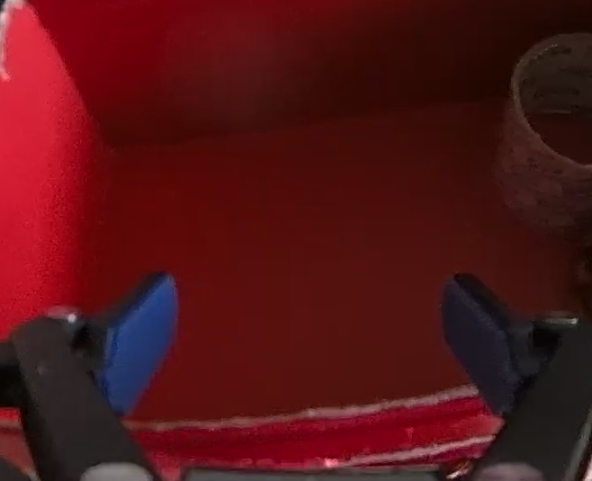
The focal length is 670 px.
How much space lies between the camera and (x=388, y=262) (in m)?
0.315

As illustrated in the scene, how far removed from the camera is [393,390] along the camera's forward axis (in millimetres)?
287

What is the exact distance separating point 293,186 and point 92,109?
0.361 ft

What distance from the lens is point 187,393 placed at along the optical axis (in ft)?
0.979

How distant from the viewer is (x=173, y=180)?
34.8cm

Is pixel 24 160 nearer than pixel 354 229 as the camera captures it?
Yes

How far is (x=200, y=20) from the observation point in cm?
27.8

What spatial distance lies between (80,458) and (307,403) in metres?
0.227

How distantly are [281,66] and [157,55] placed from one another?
59 mm

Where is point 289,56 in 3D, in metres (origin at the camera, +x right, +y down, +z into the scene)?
(-0.003, -0.086, 0.305)

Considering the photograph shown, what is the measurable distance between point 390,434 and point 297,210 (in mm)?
183

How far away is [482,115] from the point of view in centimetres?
34.3

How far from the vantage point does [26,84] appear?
247 mm

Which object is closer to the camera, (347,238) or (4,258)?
(4,258)

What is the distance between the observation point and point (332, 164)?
346 millimetres

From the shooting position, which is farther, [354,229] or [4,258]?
[354,229]

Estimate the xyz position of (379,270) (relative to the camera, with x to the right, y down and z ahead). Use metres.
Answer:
(0.039, 0.014, 0.314)

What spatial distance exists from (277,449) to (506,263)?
18.0 cm

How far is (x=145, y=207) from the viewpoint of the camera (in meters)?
0.343

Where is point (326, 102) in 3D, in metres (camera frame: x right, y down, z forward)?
(0.016, -0.071, 0.341)

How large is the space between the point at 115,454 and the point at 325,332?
0.774ft
